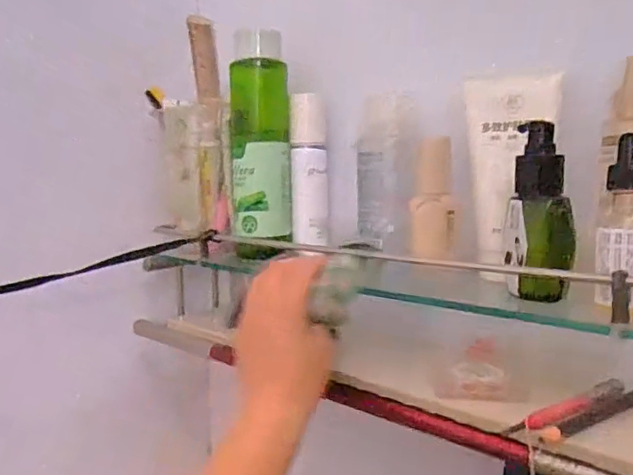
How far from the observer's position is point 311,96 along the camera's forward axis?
1.742ft

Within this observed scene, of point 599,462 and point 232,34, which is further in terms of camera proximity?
point 232,34

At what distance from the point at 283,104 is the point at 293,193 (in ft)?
0.29

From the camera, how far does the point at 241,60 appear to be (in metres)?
0.53

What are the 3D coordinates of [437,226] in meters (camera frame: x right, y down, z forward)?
(0.092, -0.009, 0.414)

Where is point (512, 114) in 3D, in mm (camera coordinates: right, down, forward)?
(146, -91, 407)

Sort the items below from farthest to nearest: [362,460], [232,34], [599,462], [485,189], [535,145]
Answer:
1. [362,460]
2. [232,34]
3. [485,189]
4. [535,145]
5. [599,462]

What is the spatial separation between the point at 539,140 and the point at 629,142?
0.06 m

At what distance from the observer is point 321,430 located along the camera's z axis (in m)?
0.64

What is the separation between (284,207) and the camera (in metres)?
0.54

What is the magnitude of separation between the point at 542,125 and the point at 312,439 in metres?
0.44

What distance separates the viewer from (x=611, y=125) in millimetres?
347

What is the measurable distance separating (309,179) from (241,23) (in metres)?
0.16

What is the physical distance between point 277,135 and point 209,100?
76 mm

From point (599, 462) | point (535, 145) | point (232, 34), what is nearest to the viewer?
point (599, 462)

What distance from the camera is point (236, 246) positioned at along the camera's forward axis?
0.59 m

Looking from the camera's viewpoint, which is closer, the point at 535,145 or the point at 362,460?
the point at 535,145

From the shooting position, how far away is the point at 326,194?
1.785 feet

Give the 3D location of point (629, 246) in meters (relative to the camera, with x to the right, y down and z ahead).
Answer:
(0.174, 0.005, 0.304)

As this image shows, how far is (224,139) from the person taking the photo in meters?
0.56

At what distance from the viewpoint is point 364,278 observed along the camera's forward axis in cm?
40.4

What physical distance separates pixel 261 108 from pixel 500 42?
0.23m

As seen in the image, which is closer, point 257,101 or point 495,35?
point 495,35
